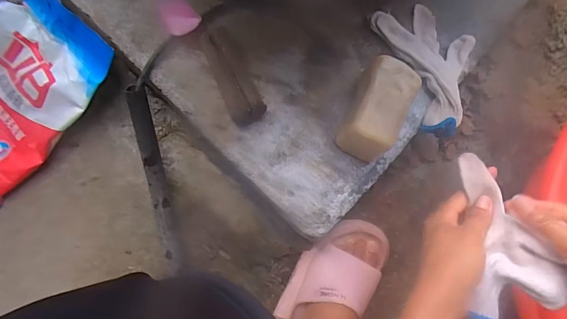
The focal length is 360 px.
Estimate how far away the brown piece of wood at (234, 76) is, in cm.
45.6
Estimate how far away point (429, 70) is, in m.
0.452
